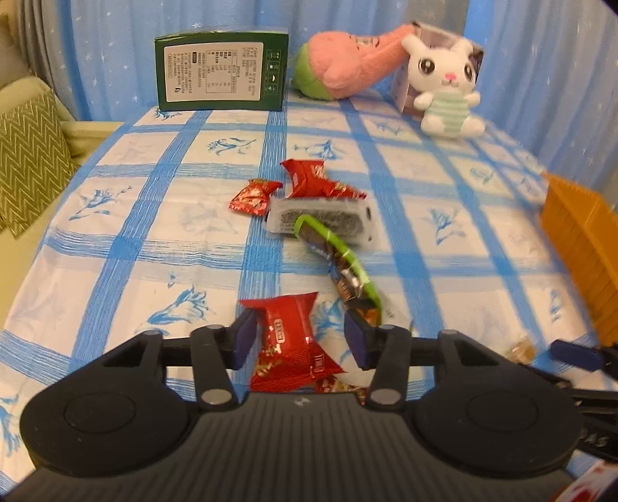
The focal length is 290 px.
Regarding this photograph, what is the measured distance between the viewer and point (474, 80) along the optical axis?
367 mm

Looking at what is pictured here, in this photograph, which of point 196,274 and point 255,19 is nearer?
point 196,274

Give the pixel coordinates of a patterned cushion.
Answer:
(27, 154)

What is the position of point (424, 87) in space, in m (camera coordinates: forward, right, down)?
(0.394, 0.203, -0.258)

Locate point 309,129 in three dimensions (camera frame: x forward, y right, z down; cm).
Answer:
(38.0, 1.1, -16.0)

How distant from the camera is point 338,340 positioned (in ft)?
0.594

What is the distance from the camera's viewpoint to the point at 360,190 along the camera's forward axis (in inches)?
11.57

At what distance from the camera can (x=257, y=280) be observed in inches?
8.11

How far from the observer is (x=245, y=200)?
0.250 metres

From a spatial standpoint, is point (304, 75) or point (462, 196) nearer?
point (462, 196)

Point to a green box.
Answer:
[222,71]

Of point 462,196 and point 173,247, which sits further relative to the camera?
point 462,196

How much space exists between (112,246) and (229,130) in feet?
0.729

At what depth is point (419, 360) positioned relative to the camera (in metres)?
0.089

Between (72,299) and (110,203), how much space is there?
0.112 meters

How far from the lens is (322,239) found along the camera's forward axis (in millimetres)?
194

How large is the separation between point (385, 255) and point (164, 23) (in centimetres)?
92.7

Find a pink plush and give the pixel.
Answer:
[347,64]

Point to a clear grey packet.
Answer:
(328, 220)

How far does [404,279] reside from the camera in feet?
0.724

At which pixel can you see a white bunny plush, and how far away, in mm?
(448, 85), 368 mm

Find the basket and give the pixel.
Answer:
[579, 239]

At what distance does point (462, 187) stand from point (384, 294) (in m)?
0.219
